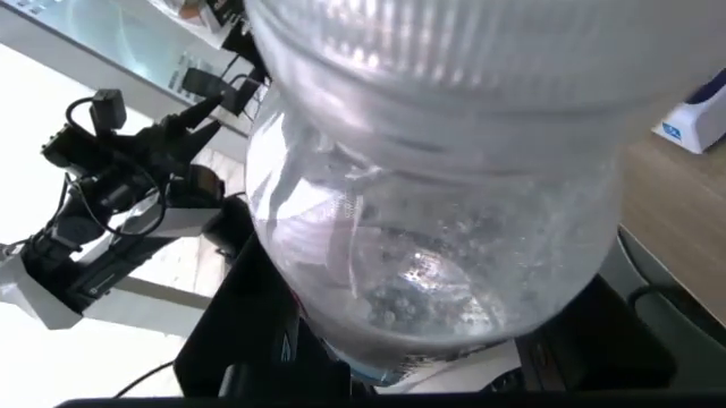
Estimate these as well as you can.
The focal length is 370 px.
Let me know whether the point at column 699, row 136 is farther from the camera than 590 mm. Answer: no
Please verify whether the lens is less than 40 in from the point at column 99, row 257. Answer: yes
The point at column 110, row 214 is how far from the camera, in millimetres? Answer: 500 mm from the camera.
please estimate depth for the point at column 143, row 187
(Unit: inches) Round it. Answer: 19 in or so.
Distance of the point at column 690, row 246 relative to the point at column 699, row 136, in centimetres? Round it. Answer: ~9 cm
